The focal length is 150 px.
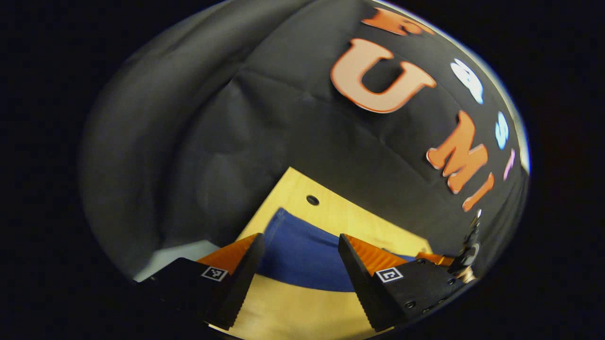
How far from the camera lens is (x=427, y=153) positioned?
0.46m

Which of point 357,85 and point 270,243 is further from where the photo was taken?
point 357,85

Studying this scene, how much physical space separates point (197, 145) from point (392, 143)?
746mm

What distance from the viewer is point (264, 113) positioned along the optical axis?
1.718 feet

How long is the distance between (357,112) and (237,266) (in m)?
0.57

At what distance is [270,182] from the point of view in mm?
711

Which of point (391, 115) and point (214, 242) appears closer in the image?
point (391, 115)

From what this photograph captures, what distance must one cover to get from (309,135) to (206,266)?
0.57m

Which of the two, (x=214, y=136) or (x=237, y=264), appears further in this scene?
(x=214, y=136)

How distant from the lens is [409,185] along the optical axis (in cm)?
57.0

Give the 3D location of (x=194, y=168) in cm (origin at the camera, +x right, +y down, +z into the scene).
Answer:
(-44.2, -2.1, 50.9)

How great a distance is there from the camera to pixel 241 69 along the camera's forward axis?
408 millimetres

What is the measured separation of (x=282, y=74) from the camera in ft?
1.41

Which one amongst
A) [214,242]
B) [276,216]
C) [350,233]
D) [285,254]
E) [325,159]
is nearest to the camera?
[285,254]

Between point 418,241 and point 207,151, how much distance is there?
1.35m

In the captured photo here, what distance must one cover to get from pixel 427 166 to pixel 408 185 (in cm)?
14.1

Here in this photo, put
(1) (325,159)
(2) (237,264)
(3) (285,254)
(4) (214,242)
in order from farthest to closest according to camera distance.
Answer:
(4) (214,242)
(1) (325,159)
(3) (285,254)
(2) (237,264)

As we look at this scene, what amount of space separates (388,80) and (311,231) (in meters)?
0.64

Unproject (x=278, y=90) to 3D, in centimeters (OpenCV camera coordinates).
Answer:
(-8.4, -33.9, 46.9)

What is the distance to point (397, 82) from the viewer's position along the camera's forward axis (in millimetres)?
361

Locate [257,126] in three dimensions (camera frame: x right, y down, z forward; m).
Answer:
(-0.172, -0.206, 0.555)

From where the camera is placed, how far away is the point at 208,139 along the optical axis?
483 millimetres

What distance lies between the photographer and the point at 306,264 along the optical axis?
0.939 ft
